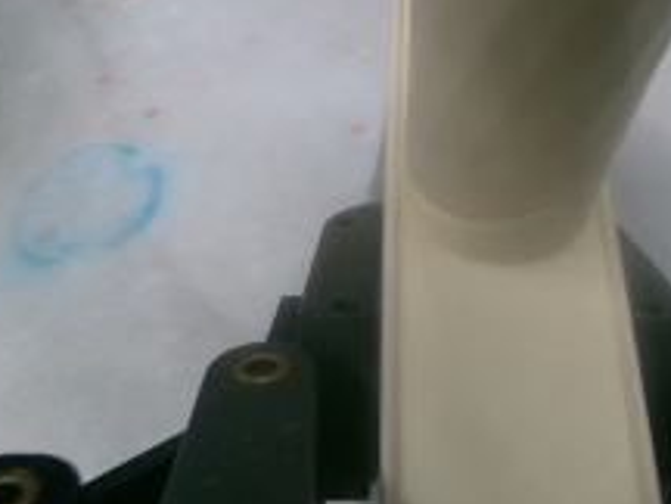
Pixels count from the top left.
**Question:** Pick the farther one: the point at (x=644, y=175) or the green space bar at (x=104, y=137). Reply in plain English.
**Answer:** I can't find the green space bar in this picture.

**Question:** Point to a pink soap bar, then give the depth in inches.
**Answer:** No pink soap bar in view, so I can't say.

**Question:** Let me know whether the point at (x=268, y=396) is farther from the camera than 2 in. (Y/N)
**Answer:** Y

